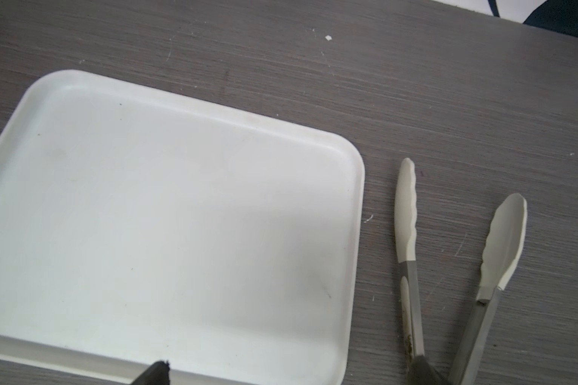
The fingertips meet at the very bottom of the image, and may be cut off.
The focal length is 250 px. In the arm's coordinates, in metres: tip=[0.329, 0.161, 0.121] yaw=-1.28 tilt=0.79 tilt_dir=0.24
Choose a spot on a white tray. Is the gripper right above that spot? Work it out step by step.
White tray: at (153, 228)
Spot straight below the gripper: (281, 345)
Gap right in the image ≈ -0.108 m
Gap up in the image ≈ 0.086 m
Image right, in the arm's axes = (cos(yaw), sin(yaw)) = (cos(-1.28), sin(-1.28)) = (0.287, -0.958)
Image up, in the arm's axes = (-sin(yaw), cos(yaw)) = (0.958, 0.287)
Move = gap right · image right + gap up · image up = -0.108 · (0.287, -0.958) + 0.086 · (0.958, 0.287) = (0.051, 0.128) m
New position = tip + move = (0.329, 0.161) + (0.051, 0.128) = (0.380, 0.289) m
Length of the move = √(0.051² + 0.128²) = 0.138 m
Lined up (within 0.02 m)? 0.138 ≥ 0.02, so no
